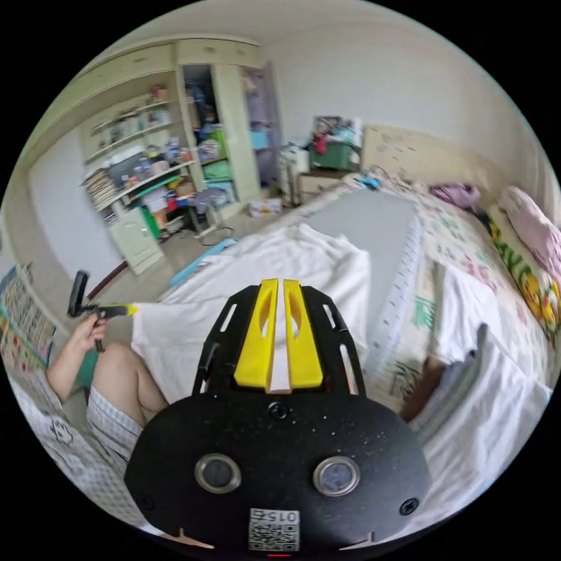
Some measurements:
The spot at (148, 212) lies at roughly 63.1 in from the camera.
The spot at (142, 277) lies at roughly 63.4 in from the camera.
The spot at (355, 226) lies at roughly 26.3 in from the camera.
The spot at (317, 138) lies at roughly 57.5 in from the camera.
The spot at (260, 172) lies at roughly 95.2 in from the camera.
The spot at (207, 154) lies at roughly 64.2 in from the camera.
